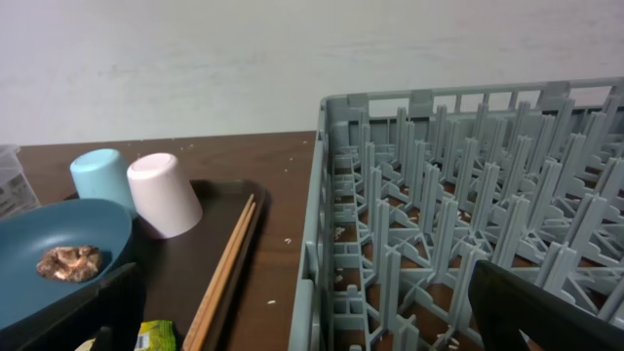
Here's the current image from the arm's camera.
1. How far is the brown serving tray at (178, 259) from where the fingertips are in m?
~0.292 m
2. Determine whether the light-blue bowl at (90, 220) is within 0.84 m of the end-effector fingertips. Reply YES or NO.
YES
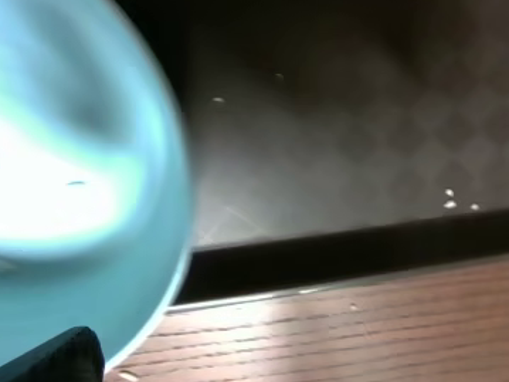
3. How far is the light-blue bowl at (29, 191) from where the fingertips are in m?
~0.106 m
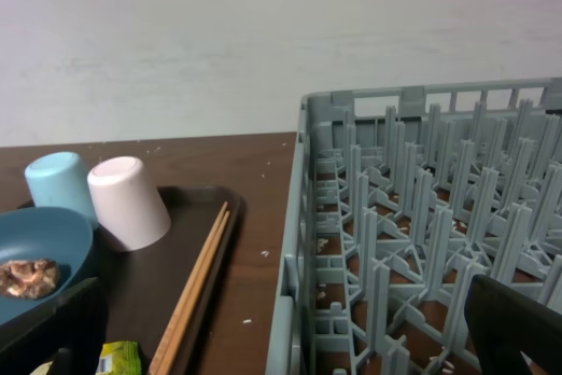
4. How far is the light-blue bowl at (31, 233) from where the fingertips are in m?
~0.388 m
